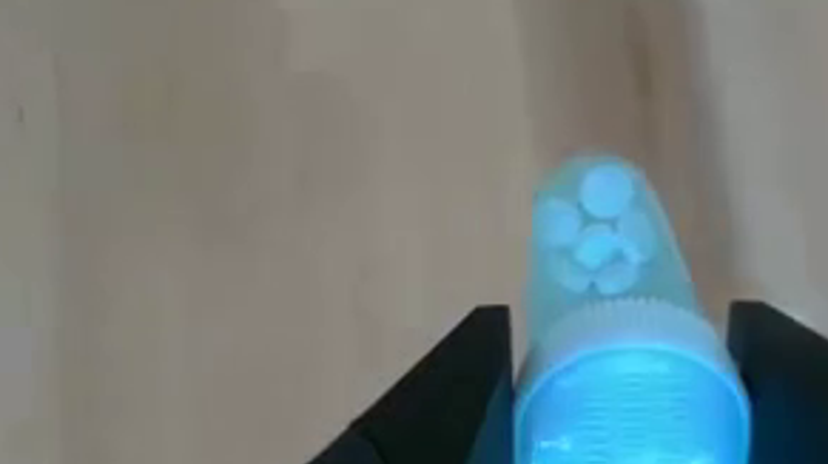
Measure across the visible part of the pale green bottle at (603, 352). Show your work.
Real size ≈ 2.1 cm
Opposite edges: (524, 352), (724, 352)
Size in the image = 724 − 524 = 200 px
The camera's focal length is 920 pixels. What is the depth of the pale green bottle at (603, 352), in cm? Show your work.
Depth = focal length × real size ÷ size in the image = 920 × 2.1 ÷ 200 = 9.7 cm
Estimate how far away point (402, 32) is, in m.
0.383
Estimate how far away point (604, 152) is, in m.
0.376
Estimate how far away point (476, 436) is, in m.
0.075
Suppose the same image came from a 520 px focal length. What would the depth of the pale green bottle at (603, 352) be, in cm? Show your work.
Depth = focal length × real size ÷ size in the image = 520 × 2.1 ÷ 200 = 5.5 cm
